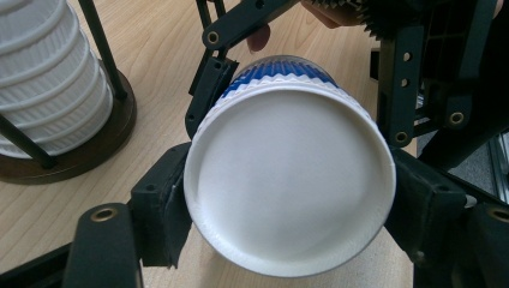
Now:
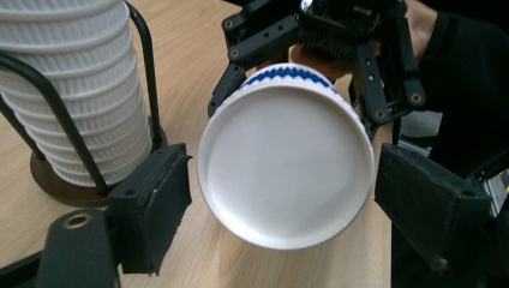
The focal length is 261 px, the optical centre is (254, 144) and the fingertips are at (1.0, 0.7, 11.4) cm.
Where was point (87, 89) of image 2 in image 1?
out of view
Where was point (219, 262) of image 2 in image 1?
[200, 251]
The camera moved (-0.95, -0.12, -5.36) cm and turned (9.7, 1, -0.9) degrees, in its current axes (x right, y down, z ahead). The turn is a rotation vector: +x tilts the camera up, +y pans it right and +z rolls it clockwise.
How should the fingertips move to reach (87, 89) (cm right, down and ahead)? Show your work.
In image 1: out of view, so can't triangulate
Depth by eye: about 14.5 cm
Right of the camera = (x - centre x) * depth / focal length = (87 - 254) * 14.5 / 261 = -9.3 cm
Down from the camera = (y - centre y) * depth / focal length = (89 - 144) * 14.5 / 261 = -3.1 cm
Offset = (right, down, depth) - fingertips = (-9.3, -3.1, 14.5) - (1.0, 0.7, 11.4) = (-10.3, -3.8, 3.1) cm
Is that point where the fingertips would close? no
